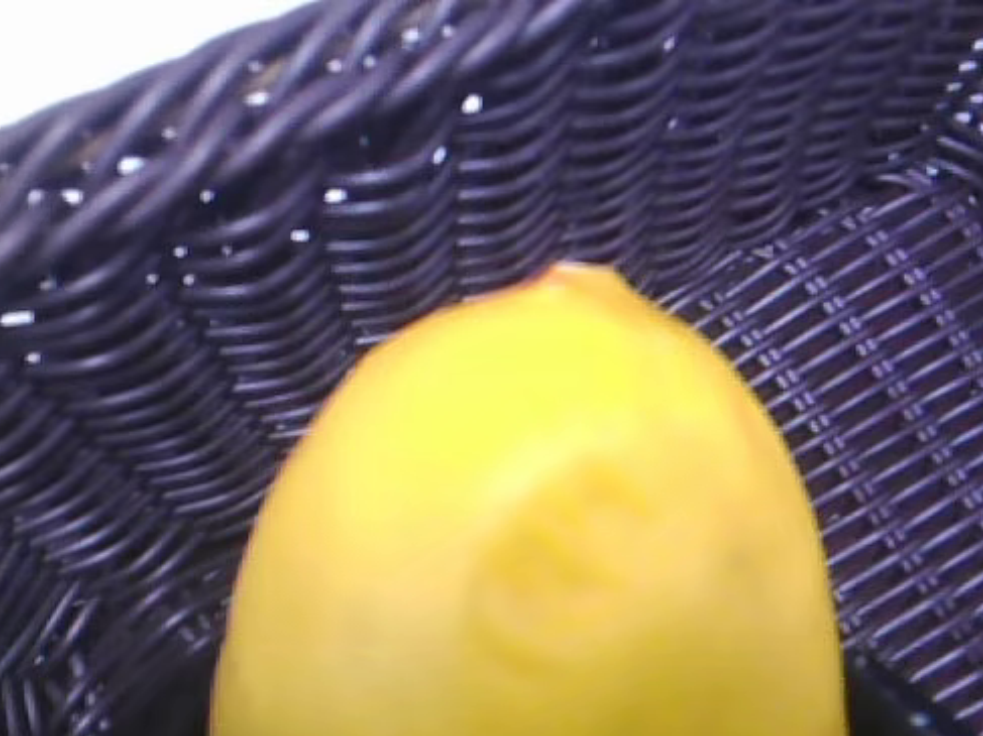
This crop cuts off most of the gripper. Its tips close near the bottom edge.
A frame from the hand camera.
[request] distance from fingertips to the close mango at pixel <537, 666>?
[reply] approximately 0.036 m
